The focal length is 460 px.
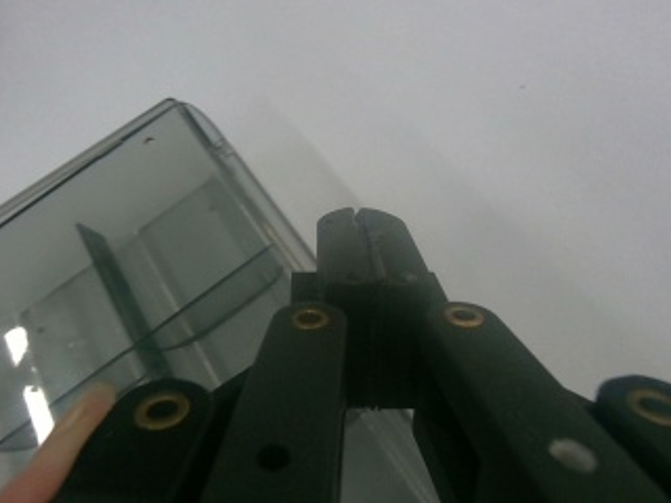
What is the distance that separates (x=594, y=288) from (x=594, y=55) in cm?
10.4

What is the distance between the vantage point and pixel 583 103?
188 millimetres

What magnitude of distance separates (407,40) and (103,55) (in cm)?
16.7

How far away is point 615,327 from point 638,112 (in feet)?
0.293

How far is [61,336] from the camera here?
0.189 metres

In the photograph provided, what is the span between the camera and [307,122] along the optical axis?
0.209 metres

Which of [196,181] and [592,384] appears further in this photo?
[196,181]

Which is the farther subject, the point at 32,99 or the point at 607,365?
the point at 32,99

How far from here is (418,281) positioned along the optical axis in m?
0.084

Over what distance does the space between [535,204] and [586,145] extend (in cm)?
3.3

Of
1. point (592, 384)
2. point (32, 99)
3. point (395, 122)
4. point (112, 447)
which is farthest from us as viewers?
point (32, 99)

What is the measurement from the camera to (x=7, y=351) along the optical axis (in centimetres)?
19.0

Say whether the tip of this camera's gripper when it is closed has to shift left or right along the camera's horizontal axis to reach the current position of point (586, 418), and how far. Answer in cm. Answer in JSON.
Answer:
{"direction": "right", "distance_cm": 2.4}

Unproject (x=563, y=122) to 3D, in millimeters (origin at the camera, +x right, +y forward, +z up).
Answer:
(92, 187, 52)

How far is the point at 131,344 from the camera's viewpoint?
0.598 feet

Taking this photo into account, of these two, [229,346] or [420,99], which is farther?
[420,99]

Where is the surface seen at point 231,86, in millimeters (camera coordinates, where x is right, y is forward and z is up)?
(-52, 225, 82)

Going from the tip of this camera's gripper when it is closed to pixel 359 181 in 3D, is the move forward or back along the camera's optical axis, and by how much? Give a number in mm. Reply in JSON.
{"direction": "forward", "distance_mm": 80}

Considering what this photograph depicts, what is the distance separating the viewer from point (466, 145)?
7.49 inches

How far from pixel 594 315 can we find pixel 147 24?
264 mm

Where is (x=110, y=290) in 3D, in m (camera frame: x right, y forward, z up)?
(-0.097, 0.193, -0.017)

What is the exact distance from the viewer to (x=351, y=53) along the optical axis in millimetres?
220

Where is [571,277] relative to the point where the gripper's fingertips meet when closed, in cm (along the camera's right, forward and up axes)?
(7.8, 5.1, -0.3)

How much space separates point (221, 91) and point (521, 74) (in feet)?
0.458

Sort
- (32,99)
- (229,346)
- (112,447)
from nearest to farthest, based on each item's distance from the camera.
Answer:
(112,447)
(229,346)
(32,99)

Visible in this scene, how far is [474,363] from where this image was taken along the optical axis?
64 millimetres

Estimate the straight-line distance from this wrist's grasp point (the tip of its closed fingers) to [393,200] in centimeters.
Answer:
8.1
